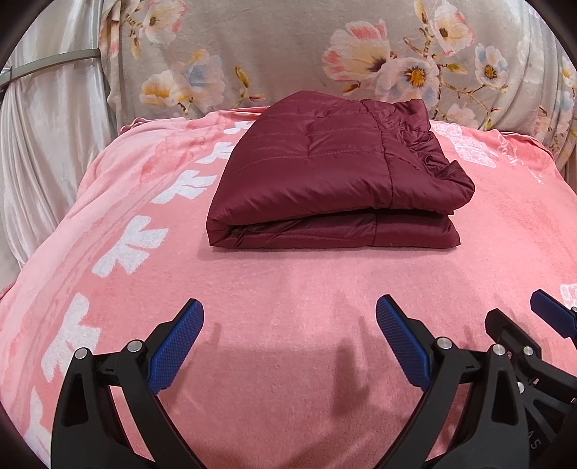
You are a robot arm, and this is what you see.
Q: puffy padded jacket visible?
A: yes
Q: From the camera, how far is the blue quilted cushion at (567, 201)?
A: can't see any blue quilted cushion
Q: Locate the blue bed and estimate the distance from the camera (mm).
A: no blue bed in this image
